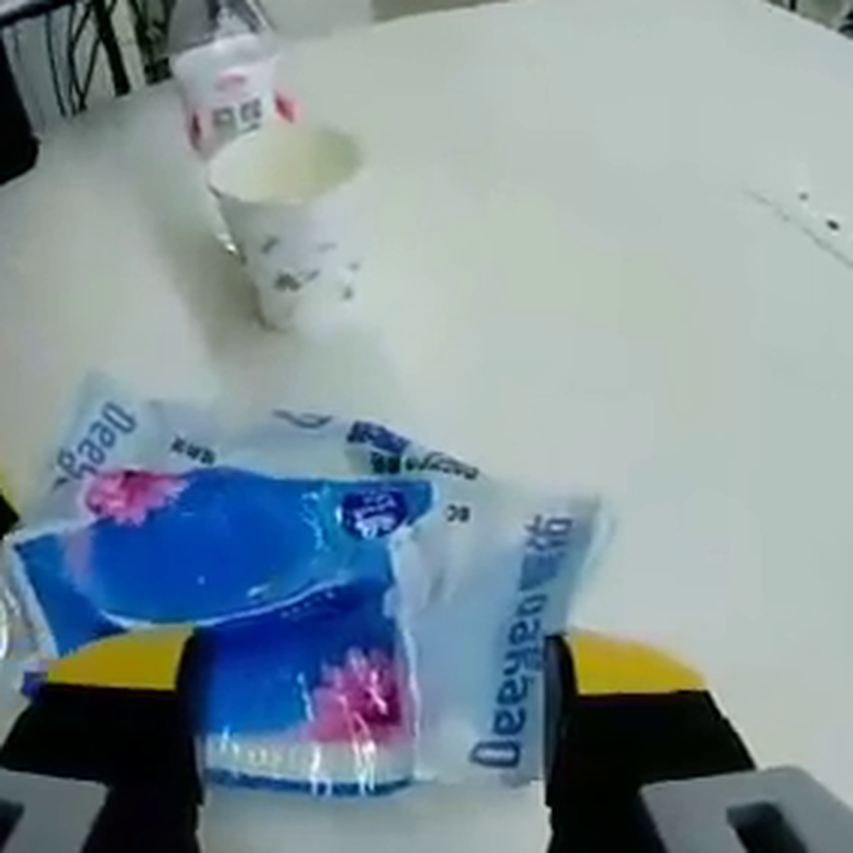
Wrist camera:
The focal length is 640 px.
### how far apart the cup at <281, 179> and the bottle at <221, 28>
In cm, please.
8 cm or so.

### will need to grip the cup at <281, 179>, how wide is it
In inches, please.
Just about 2 in.

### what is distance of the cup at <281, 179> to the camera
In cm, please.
The depth is 29 cm.

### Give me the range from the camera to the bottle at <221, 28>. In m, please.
0.27 m from the camera.

